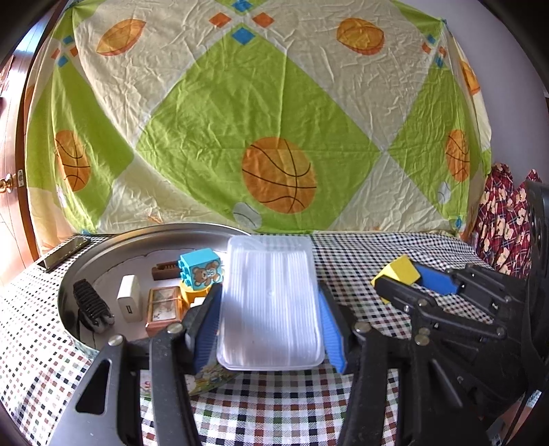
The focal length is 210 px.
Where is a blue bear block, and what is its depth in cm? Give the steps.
Location: (201, 267)
Edge pixels: (195, 250), (206, 287)
Size in the image = sqrt((206 - 195)^2 + (287 - 250)^2) = 39 px
Actual size: about 4.3 cm
Depth = focal length * actual size / size in the image = 210 * 4.3 / 39 = 23.2 cm
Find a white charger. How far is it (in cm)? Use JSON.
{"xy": [128, 299], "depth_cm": 18.3}
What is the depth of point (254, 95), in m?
0.334
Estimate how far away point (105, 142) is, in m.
0.336
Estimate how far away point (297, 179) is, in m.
0.415
